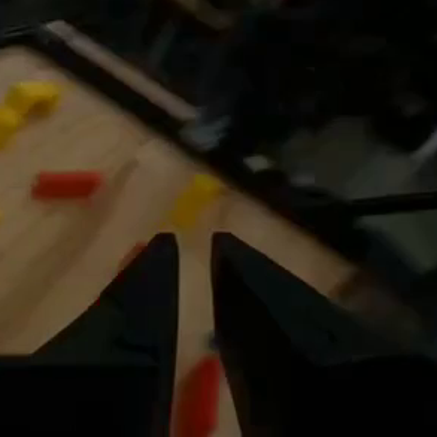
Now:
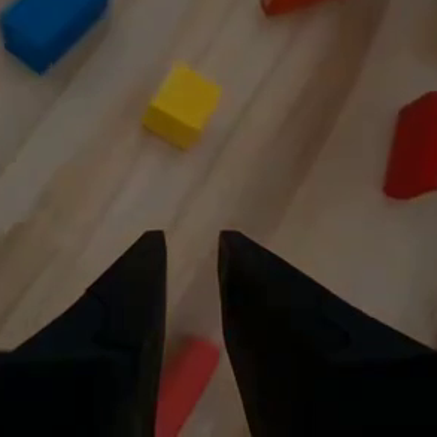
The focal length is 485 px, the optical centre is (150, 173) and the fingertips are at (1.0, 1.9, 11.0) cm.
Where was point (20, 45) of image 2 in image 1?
out of view
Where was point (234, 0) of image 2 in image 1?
[10, 187]
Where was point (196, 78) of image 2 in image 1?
out of view
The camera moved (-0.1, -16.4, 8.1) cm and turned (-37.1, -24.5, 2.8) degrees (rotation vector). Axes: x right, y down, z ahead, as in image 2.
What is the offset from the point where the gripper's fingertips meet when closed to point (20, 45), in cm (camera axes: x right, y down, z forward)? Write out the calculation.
Same point in image 1: out of view, so can't triangulate
Depth ~ 25.3 cm
Right of the camera = (x - centre x) * depth / focal length = (20 - 150) * 25.3 / 485 = -6.8 cm
Down from the camera = (y - centre y) * depth / focal length = (45 - 173) * 25.3 / 485 = -6.7 cm
Offset = (right, down, depth) - fingertips = (-6.8, -6.7, 25.3) - (1.0, 1.9, 11.0) = (-7.8, -8.6, 14.3) cm
Is that point where the fingertips would close? no
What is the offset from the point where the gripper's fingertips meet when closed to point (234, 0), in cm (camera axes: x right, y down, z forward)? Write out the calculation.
Same point in image 1: (10, 187)
Lens distortion: small
With the camera's turn undone = (10, 187) rotated by (37.1, 24.5, -2.8) degrees = (215, -169)
Shift in y = -169 - 0 = -169 px
Pixels from centre = -169 - 173 = -342 px
Depth = (focal length * move down - pixels from centre * move ahead) / shift = (485 * (-16.4) - (-342) * 8.1) / (-169) = (-7954 - (-2770.2)) / (-169) = -5183.8 / (-169) = 30.7 cm
Right of the camera = (x - centre x) * depth / focal length = (234 - 150) * 30.7 / 485 = 5.3 cm
Down from the camera = (y - centre y) * depth / focal length = (0 - 173) * 30.7 / 485 = -11.0 cm
Offset = (right, down, depth) - fingertips = (5.3, -11.0, 30.7) - (1.0, 1.9, 11.0) = (4.3, -12.9, 19.7) cm
Is that point where the fingertips would close? no
